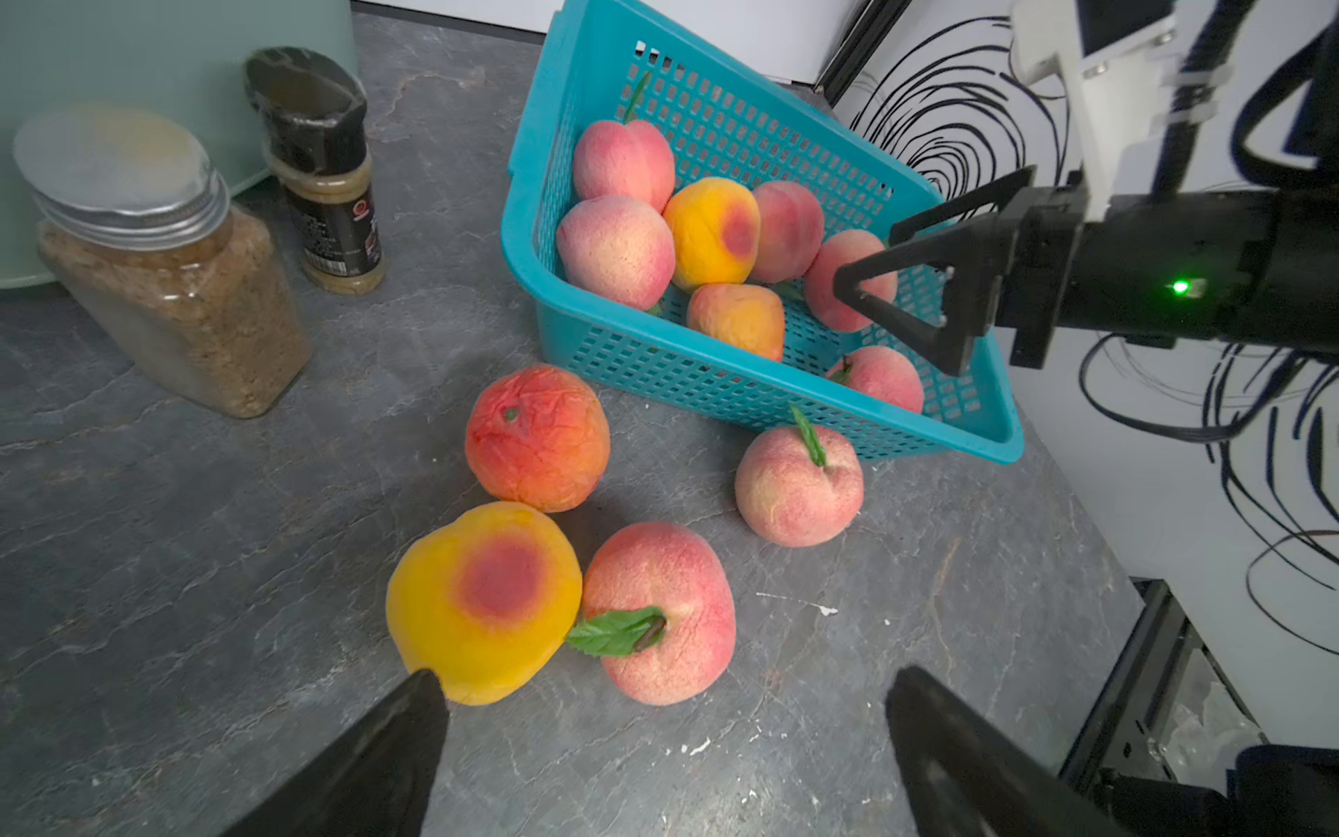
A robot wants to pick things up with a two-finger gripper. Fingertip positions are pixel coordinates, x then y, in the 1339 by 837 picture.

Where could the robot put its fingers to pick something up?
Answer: [[227, 144], [398, 159]]

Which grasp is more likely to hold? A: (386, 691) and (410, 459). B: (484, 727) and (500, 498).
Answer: B

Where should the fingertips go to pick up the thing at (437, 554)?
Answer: [[573, 703], [593, 499]]

